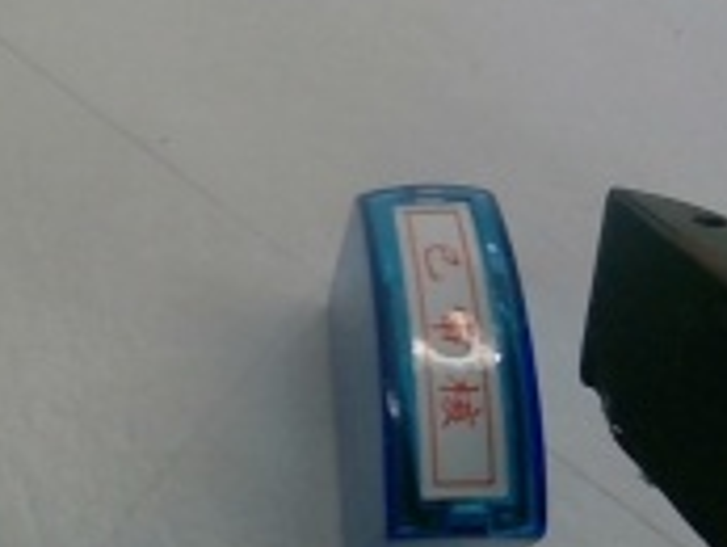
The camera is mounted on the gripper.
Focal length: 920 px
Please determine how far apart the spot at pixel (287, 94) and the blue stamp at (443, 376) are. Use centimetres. around 9.4 centimetres
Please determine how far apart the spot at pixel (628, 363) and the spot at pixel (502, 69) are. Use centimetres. around 11.3 centimetres
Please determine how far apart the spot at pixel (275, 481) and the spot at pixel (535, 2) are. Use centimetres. around 12.0 centimetres
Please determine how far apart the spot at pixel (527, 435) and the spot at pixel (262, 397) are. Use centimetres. around 6.4 centimetres
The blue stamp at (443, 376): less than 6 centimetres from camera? no
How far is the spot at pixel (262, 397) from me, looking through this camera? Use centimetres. around 17.1 centimetres
